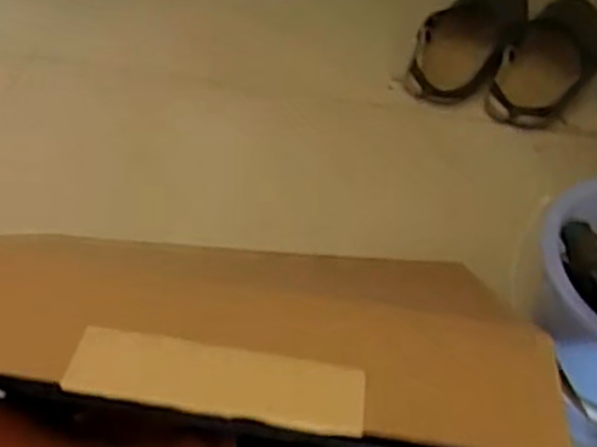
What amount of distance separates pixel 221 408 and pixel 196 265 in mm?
334

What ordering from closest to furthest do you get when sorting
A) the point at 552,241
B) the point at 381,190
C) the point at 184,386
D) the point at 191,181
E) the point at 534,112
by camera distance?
the point at 184,386
the point at 552,241
the point at 534,112
the point at 381,190
the point at 191,181

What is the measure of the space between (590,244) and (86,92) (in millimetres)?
722

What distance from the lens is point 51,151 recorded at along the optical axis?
1.13m

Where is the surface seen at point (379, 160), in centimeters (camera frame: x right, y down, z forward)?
(10.7, -8.2, 101.3)

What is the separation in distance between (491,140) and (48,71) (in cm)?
58.6

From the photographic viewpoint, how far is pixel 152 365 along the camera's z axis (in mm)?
373

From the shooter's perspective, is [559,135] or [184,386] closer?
[184,386]

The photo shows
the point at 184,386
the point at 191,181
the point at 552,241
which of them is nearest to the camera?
the point at 184,386

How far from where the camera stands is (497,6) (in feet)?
3.38

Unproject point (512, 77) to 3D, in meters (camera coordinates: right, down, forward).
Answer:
(0.274, -0.188, 0.981)

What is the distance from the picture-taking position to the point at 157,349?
383mm

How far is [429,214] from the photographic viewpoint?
1.01 meters

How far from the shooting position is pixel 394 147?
0.99m

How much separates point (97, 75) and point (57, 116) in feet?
0.32

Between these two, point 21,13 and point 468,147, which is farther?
point 21,13

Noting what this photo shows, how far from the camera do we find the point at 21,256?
0.65m

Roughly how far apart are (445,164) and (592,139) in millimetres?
181

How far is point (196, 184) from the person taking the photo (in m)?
1.14

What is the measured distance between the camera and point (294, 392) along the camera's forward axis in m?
0.36

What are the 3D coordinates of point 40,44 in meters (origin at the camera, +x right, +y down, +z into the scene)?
(-0.338, -0.235, 1.033)

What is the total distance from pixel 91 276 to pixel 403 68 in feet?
1.71

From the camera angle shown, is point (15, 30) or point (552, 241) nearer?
point (552, 241)
